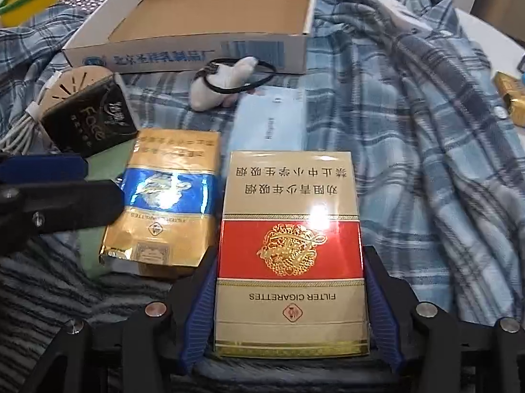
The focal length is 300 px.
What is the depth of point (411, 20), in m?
0.23
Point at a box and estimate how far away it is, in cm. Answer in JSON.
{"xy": [289, 277], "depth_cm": 10.4}
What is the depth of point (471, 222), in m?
0.14
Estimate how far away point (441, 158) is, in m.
0.17
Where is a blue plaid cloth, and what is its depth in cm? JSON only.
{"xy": [447, 185], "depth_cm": 15.9}
